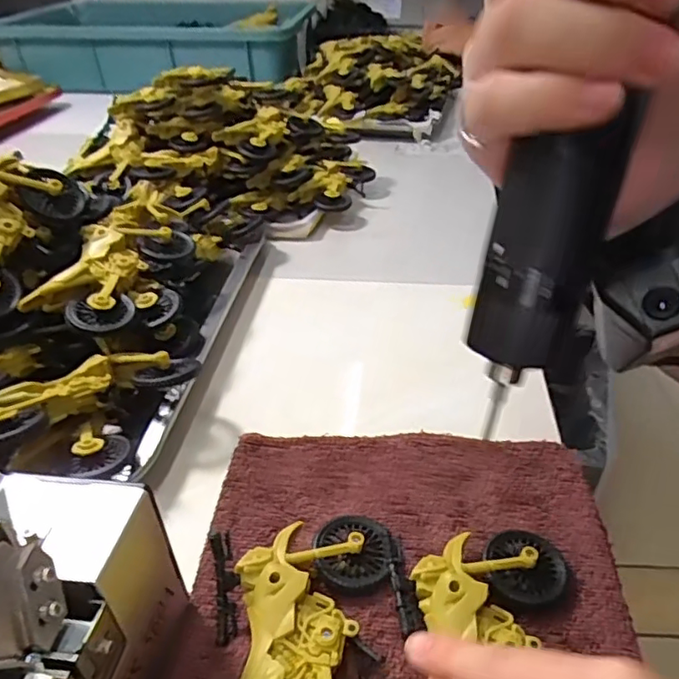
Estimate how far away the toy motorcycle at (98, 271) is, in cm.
37.0
